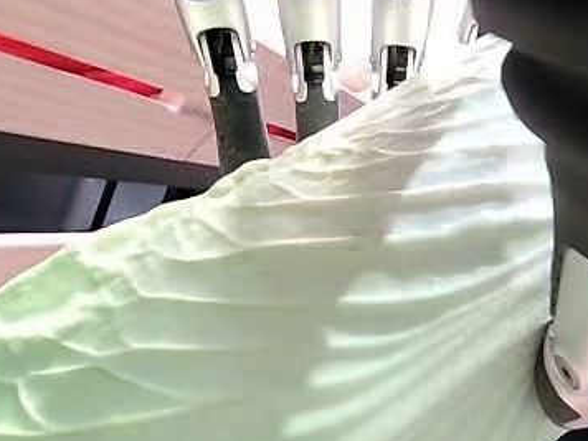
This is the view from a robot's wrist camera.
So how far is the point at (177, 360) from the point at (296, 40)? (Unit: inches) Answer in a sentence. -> The point at (296, 40) lies at a distance from the point at (177, 360) of about 3.9 inches.
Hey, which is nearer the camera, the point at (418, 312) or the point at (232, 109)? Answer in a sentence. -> Looking at the point at (418, 312) and the point at (232, 109), the camera sits closer to the point at (418, 312).
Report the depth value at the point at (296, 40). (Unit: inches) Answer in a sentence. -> The distance from the camera to the point at (296, 40) is 6.1 inches.
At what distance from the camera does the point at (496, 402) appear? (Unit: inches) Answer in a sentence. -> In this image, the depth of the point at (496, 402) is roughly 3.8 inches.
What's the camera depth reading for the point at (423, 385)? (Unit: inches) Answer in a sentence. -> The distance from the camera to the point at (423, 385) is 3.8 inches.
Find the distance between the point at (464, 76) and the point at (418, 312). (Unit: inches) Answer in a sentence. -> The real-world distance between the point at (464, 76) and the point at (418, 312) is approximately 2.8 inches.
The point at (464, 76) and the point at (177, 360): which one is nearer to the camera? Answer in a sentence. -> Of the point at (464, 76) and the point at (177, 360), the one in front from the camera's view is the point at (177, 360).
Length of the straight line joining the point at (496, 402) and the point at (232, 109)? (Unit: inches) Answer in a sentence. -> The actual distance between the point at (496, 402) and the point at (232, 109) is close to 4.2 inches.
